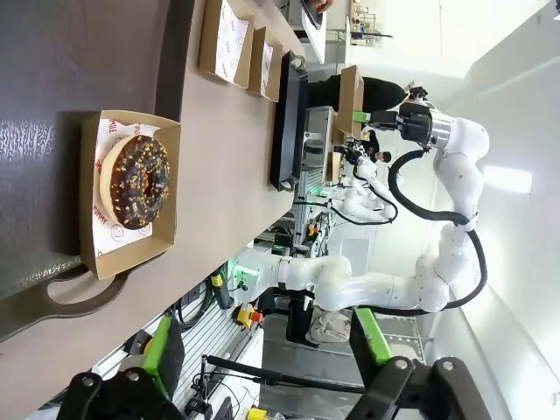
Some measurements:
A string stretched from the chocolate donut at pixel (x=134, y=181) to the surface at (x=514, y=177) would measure 305 centimetres.
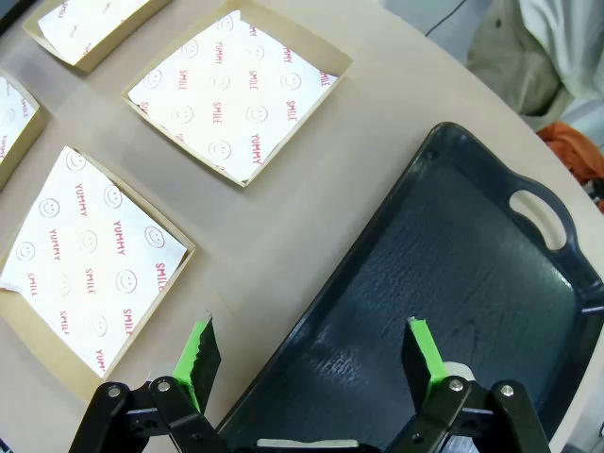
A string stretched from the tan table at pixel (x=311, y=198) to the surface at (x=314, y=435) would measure 18 centimetres.
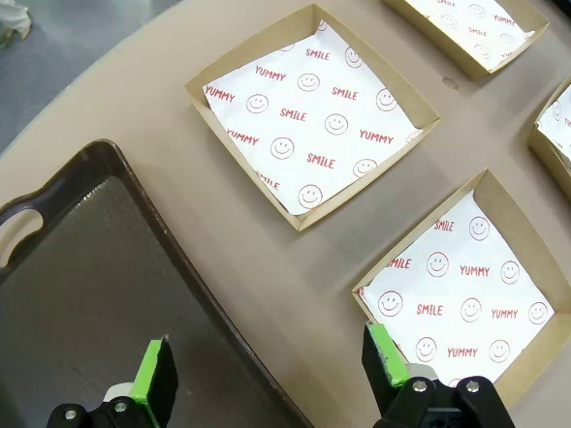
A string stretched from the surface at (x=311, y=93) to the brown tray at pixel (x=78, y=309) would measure 26 centimetres.
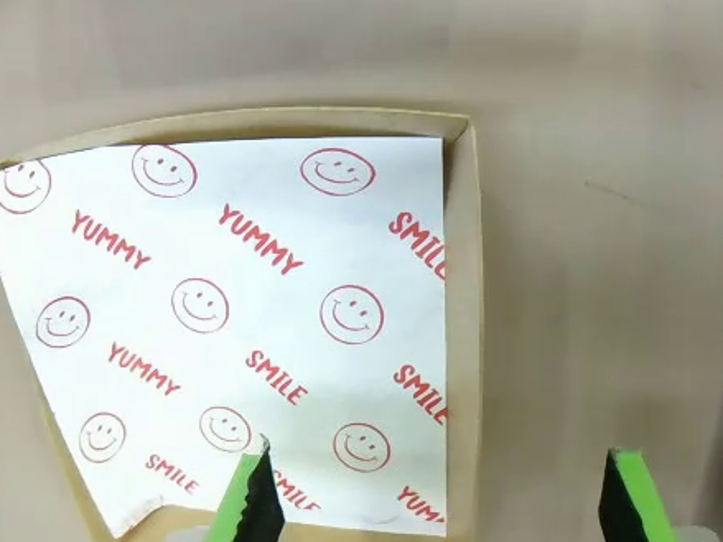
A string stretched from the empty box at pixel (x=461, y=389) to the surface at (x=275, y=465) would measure 7 centimetres.
